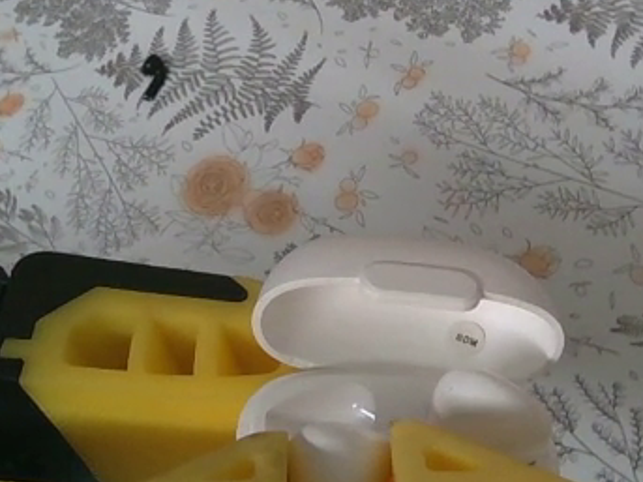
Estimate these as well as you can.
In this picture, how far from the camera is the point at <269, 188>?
41.5 centimetres
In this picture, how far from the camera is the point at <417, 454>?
8.4 centimetres
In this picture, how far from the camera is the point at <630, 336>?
33.6 centimetres
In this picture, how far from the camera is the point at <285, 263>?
10.7 centimetres
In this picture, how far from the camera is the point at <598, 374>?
33.3 centimetres
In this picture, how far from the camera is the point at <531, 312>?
10.2 centimetres
